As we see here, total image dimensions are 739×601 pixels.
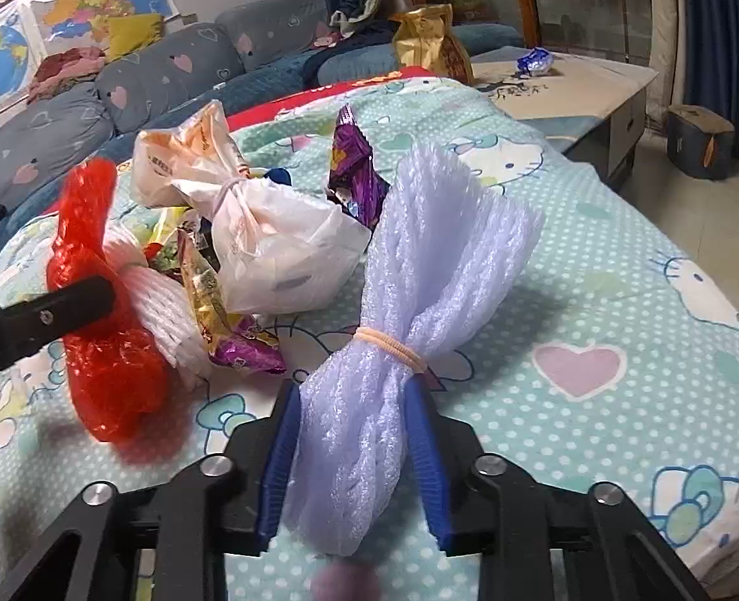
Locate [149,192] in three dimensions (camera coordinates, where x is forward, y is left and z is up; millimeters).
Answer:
(213, 135, 67)

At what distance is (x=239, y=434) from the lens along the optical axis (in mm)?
89

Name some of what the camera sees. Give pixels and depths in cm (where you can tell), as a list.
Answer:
- beige elastic band (390, 349)
- mint polka-dot cartoon-cat bedsheet (637, 337): 14.0 cm
- knotted white plastic bag (277, 248): 15.9 cm

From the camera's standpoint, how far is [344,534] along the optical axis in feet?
0.335

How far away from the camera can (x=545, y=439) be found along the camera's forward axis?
0.123 m

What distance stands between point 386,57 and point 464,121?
1544 mm

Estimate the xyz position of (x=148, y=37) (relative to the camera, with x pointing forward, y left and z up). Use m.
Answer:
(1.973, 1.485, 1.814)

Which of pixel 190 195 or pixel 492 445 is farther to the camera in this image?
pixel 190 195

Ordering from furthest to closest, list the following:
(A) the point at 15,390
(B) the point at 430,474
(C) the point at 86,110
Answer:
(C) the point at 86,110, (A) the point at 15,390, (B) the point at 430,474

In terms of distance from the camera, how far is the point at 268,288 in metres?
0.155

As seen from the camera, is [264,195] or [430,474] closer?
[430,474]

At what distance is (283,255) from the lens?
0.157 m

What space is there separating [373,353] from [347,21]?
2.718m

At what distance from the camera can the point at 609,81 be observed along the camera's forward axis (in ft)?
2.954

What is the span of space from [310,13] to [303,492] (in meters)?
3.260

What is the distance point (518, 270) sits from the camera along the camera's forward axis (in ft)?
0.464

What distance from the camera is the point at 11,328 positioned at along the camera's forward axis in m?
0.096

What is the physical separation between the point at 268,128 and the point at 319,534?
0.383 metres
